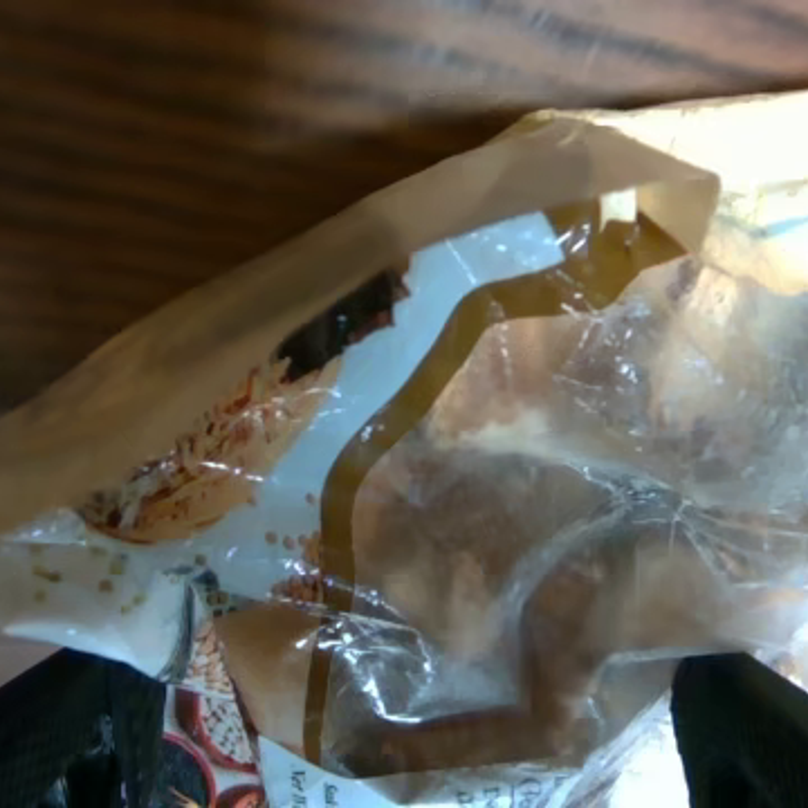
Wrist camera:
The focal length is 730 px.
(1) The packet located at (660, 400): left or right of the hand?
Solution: right
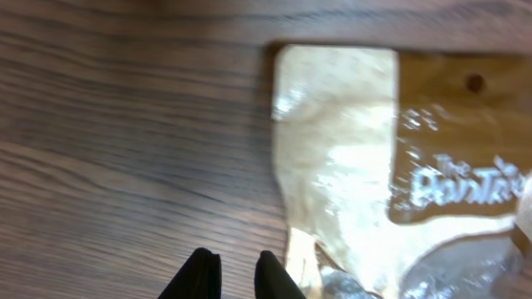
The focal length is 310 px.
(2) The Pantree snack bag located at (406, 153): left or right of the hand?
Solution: right
